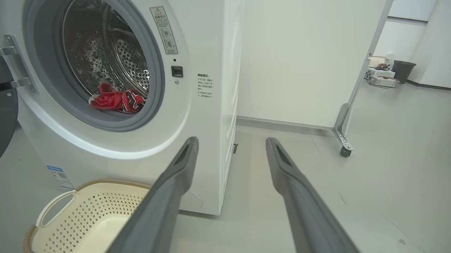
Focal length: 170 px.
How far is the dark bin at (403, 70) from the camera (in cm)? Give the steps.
Real size ≈ 23.2 cm
Endpoints: (393, 64), (409, 74)
Size in the image = sqrt((409 - 393)^2 + (74 - 64)^2) = 19 px
Depth = focal length * real size / size in the image = 170 * 23.2 / 19 = 207.6 cm
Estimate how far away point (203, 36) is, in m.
0.277
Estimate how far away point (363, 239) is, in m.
0.509
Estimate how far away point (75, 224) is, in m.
0.442
